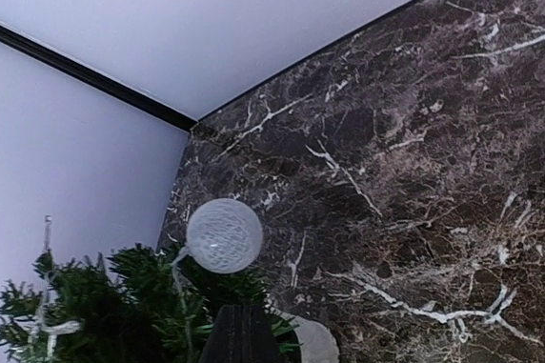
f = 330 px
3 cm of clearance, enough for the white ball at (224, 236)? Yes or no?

No.

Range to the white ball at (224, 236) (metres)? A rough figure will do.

Looks like 0.20 m.

